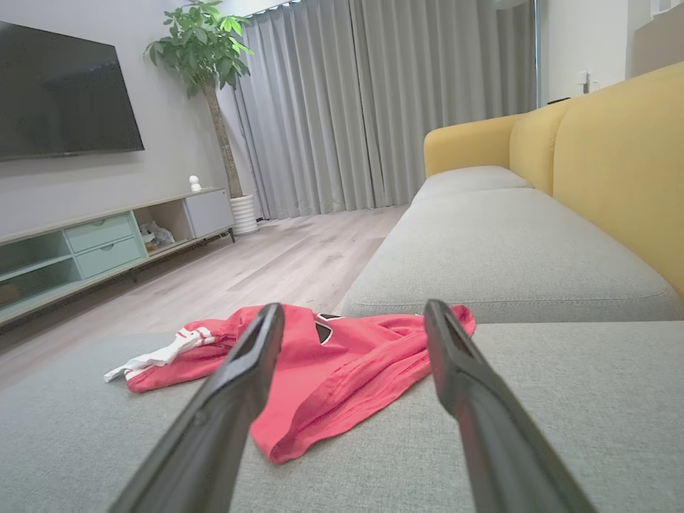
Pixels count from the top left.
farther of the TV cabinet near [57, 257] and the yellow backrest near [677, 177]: The TV cabinet.
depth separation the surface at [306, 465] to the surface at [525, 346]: 106 mm.
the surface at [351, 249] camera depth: 2276 mm.
